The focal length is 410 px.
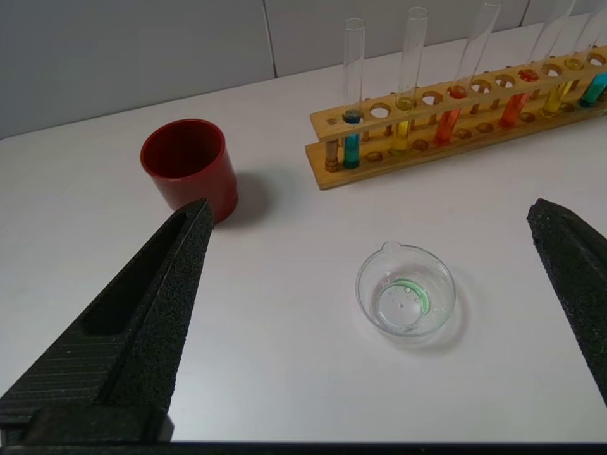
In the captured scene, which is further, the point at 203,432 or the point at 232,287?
the point at 232,287

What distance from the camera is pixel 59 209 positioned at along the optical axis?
1.605 feet

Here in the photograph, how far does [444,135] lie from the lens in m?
0.466

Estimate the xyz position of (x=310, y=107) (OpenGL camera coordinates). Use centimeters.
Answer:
(1.0, 16.2, -54.7)

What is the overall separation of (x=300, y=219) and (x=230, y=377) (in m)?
0.177

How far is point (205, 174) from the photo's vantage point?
0.388 meters

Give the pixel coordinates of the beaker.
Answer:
(406,294)

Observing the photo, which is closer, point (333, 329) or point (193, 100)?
point (333, 329)

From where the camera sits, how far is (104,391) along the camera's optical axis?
71 millimetres

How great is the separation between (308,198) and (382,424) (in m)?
0.245

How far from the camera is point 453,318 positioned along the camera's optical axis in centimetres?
37.8

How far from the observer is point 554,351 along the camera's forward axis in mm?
350

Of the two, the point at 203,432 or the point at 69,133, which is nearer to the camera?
the point at 203,432

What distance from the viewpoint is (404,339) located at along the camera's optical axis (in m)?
0.371

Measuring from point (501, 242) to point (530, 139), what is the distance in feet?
0.536

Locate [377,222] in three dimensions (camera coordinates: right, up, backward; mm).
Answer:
(82, 6, -443)

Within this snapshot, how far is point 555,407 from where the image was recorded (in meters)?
0.326

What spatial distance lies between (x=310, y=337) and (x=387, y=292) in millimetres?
86
